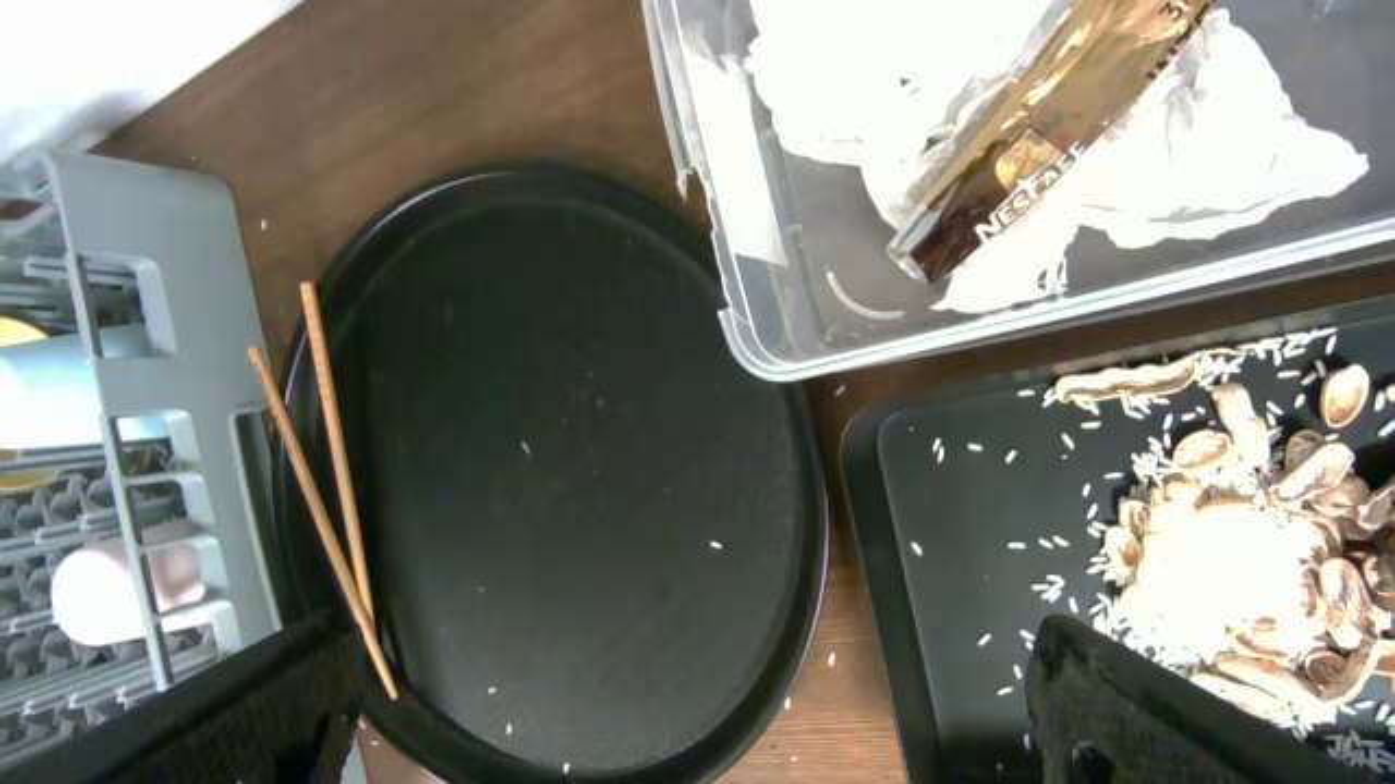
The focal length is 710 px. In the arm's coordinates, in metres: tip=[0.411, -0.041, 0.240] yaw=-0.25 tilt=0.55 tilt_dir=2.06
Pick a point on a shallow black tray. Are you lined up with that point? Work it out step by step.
Shallow black tray: at (966, 504)
Spot straight below the gripper: (898, 454)
Gap right in the picture ~ 0.030 m
Gap up in the picture ~ -0.020 m
Picture right, in the arm's axes = (cos(yaw), sin(yaw)) = (cos(-0.25), sin(-0.25)) = (0.969, -0.247)
Picture up, in the arm's axes = (-sin(yaw), cos(yaw)) = (0.247, 0.969)
Move = gap right * picture right + gap up * picture up = 0.030 * (0.969, -0.247) + (-0.020) * (0.247, 0.969) = (0.024, -0.027) m
New position = tip + move = (0.411, -0.041) + (0.024, -0.027) = (0.435, -0.068) m
Length of the move = sqrt(0.024**2 + (-0.027)**2) = 0.036 m
Lined up (within 0.02 m)? 0.036 >= 0.02, so no
